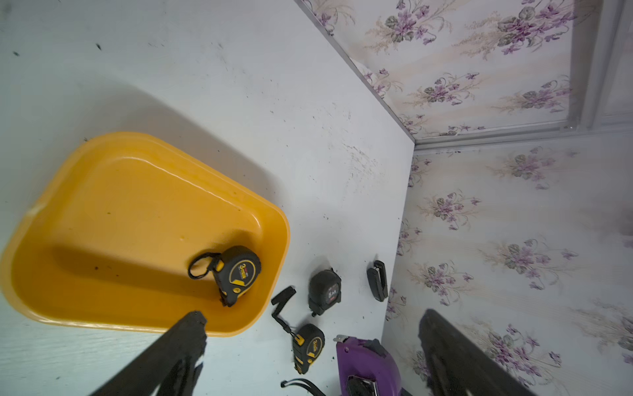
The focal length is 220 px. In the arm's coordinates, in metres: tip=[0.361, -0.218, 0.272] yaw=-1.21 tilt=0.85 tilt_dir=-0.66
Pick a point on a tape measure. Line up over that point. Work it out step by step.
Tape measure: at (234, 266)
Where the gripper would land: (169, 228)
Error right in the image ≈ 0.068 m
Error up in the image ≈ -0.052 m
Image right, in the arm's axes = (cos(yaw), sin(yaw)) = (cos(-1.21), sin(-1.21)) = (0.353, -0.936)
Image up, in the arm's axes = (-sin(yaw), cos(yaw)) = (0.936, 0.353)
Move = error right × image right + error up × image up = 0.068 × (0.353, -0.936) + (-0.052) × (0.936, 0.353) = (-0.025, -0.082) m
Goal = tip + move = (0.361, -0.218) + (-0.025, -0.082) = (0.336, -0.300) m
Distance to move = √((-0.025)² + (-0.082)²) = 0.086 m
Lined up already (within 0.02 m)? 0.086 ≥ 0.02, so no
